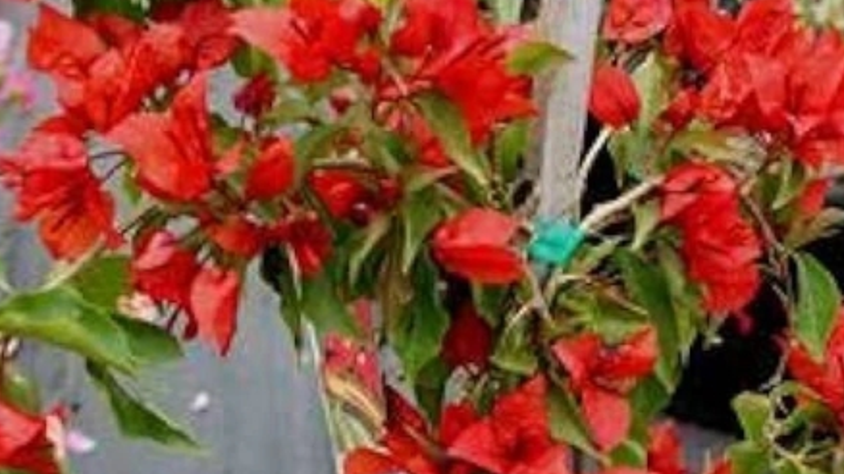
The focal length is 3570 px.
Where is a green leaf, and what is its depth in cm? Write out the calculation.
Location: (66, 326)
Opposite edges: (0, 305), (160, 334)
Apparent size = √((160 - 0)² + (334 - 305)²) = 163 px
Real size ≈ 7.4 cm
Depth = focal length × real size / apparent size = 3570 × 7.4 / 163 = 162.1 cm
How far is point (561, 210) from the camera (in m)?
1.795
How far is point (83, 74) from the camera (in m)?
1.680
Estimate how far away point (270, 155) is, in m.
1.625
